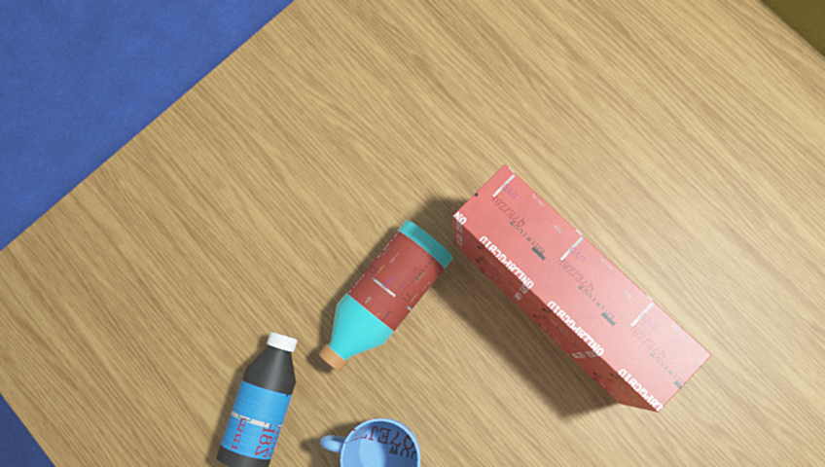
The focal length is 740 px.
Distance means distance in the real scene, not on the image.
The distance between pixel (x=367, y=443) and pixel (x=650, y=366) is 319 millimeters.
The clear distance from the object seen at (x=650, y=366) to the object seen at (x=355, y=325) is 15 millimeters.
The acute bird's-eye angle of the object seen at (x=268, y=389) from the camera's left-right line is 73°.
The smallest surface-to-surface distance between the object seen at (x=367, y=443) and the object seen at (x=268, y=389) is 49 millimeters.
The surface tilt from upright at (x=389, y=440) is 90°.
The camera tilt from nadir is 11°.
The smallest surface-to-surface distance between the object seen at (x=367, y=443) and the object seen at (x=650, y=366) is 171 millimeters.
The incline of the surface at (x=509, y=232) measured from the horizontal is 0°.
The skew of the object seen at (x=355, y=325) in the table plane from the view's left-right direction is 51°.
